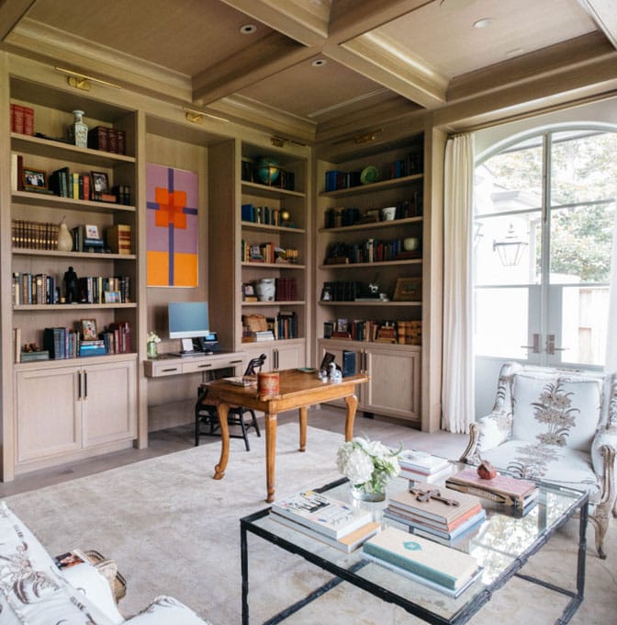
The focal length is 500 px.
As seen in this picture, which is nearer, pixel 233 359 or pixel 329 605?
pixel 329 605

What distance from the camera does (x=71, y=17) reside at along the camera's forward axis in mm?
3420

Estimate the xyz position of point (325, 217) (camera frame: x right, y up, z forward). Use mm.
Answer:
(205, 1147, 6078)

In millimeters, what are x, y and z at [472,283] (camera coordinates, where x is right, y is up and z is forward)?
(1569, 277, 4820)

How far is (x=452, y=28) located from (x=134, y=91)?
260cm

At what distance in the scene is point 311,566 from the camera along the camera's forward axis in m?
2.46

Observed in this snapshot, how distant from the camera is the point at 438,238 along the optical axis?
5.00 m

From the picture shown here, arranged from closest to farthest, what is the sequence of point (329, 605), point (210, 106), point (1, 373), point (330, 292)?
point (329, 605), point (1, 373), point (210, 106), point (330, 292)

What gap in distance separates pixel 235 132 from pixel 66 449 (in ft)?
11.0

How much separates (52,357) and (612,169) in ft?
15.8

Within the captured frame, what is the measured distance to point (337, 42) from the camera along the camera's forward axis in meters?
3.44

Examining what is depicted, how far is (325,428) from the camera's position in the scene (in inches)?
201

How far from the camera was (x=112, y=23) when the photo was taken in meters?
3.50

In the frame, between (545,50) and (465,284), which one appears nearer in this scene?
(545,50)

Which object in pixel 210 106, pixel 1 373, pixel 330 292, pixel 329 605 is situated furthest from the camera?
pixel 330 292

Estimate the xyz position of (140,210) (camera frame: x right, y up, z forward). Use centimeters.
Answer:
(-147, 89, 439)

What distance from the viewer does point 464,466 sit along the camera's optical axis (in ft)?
8.49

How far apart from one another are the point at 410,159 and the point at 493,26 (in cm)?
173

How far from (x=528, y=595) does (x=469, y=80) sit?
13.0 feet

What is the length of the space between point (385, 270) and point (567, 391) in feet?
9.54

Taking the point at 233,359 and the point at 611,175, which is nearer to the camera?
the point at 611,175

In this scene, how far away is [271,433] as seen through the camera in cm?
318

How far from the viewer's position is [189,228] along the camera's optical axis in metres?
5.28
